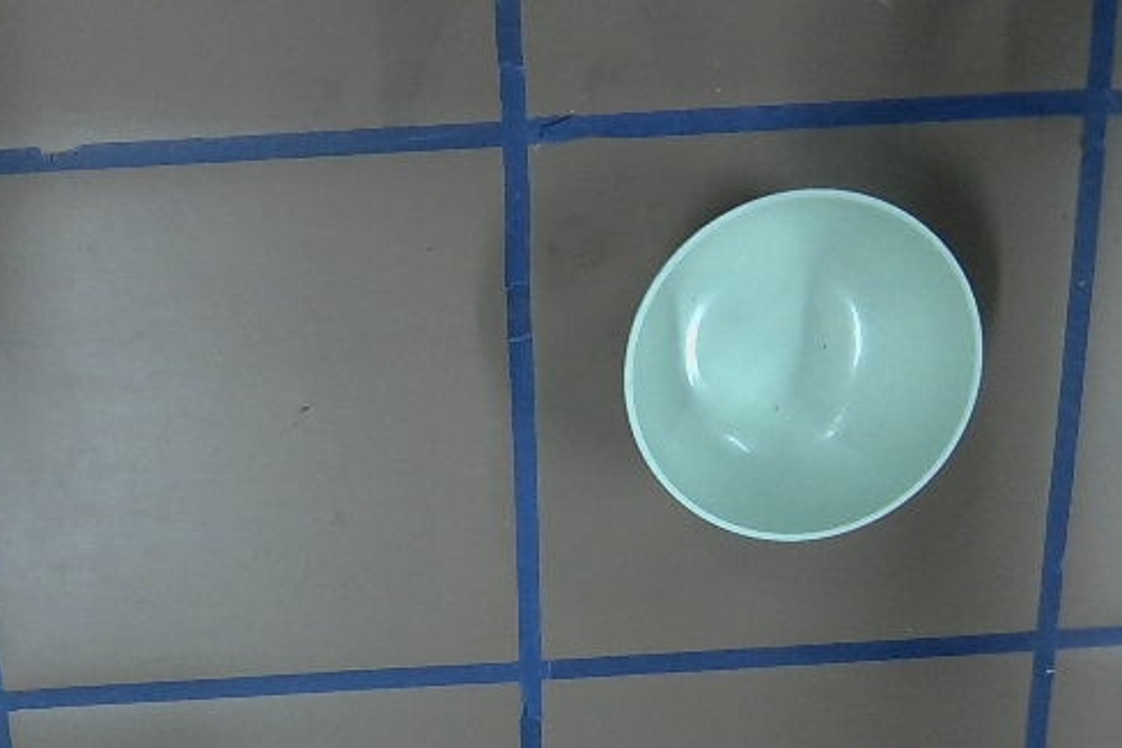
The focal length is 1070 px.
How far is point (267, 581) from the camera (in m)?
0.474
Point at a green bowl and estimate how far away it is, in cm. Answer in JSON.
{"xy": [804, 356], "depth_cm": 45.0}
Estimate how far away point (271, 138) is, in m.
0.428
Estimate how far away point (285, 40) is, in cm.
41.9
